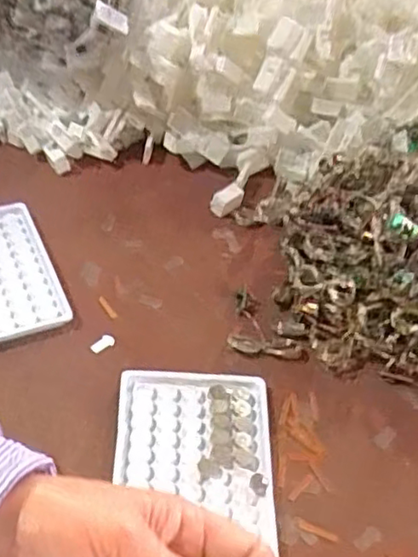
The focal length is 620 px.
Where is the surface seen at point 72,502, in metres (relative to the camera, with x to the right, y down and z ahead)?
(-0.056, 0.093, 0.245)

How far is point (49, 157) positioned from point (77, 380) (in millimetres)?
234

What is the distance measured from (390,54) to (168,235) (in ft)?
0.798

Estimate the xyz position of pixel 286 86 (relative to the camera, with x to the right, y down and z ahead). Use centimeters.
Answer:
(6.1, -15.5, 56.8)

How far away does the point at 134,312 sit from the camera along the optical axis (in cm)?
46.1

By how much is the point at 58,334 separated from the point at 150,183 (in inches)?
7.52

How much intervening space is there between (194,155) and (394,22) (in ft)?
0.658

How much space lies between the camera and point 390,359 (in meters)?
0.438

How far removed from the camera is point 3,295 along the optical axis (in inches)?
17.53

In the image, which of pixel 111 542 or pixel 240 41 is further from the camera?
pixel 240 41

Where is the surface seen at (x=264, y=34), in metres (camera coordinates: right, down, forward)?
(0.041, -0.193, 0.561)

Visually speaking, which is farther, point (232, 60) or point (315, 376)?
point (232, 60)

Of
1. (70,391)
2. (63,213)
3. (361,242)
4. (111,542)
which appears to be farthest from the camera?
(63,213)

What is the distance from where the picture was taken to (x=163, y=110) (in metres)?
0.565

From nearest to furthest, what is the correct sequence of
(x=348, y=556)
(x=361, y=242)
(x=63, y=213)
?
1. (x=348, y=556)
2. (x=361, y=242)
3. (x=63, y=213)

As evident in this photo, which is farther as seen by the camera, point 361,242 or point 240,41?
point 240,41

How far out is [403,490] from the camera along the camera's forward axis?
381 mm

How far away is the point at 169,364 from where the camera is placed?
0.421m

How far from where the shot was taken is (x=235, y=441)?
0.384 metres

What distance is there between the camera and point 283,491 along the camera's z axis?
1.212ft

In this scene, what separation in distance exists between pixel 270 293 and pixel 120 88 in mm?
231

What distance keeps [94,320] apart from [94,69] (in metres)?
0.232

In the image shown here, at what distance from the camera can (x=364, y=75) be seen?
0.586 m
